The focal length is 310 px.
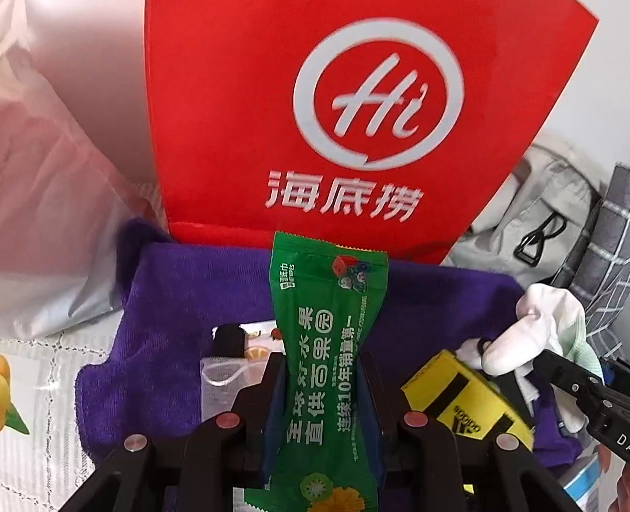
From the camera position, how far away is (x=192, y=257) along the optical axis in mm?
197

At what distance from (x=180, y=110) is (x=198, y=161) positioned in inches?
1.29

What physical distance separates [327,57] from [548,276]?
306mm

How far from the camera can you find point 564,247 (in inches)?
9.34

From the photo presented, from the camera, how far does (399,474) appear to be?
6.0 centimetres

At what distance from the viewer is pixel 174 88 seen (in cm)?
11.8

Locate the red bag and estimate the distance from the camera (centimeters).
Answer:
(325, 87), 12.6 centimeters

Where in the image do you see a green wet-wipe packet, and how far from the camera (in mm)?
(325, 367), 114 mm

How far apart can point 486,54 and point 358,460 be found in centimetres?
18.9

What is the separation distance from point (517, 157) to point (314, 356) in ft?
0.591

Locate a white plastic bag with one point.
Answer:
(15,187)

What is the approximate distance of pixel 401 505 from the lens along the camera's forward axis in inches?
5.61

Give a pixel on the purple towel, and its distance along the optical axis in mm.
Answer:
(165, 337), 169 mm

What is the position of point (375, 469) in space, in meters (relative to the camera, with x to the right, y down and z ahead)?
(0.016, 0.057, 0.067)

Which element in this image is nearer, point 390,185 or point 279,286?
point 279,286

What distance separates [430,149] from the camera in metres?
0.158

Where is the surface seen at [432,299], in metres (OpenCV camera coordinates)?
(0.101, 0.036, 0.249)

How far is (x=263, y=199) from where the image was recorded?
181 millimetres

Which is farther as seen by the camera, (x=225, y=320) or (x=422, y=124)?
(x=225, y=320)

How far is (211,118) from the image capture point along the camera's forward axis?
134 mm

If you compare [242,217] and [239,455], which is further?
[242,217]
